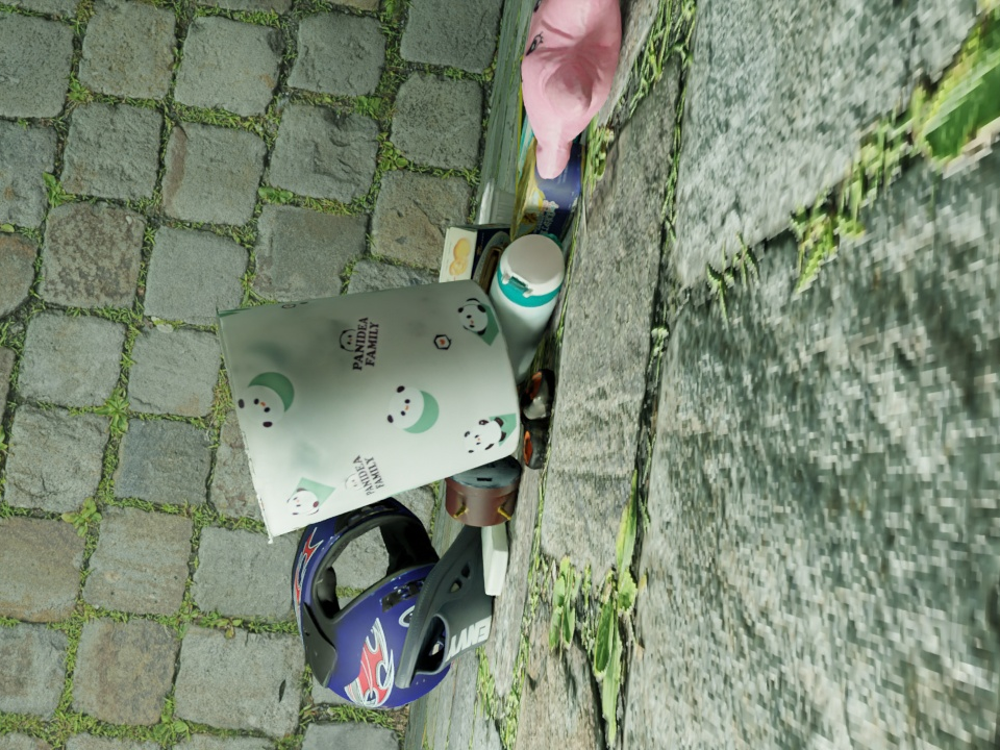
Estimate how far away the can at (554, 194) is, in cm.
92.0
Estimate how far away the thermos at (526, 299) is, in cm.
95.7
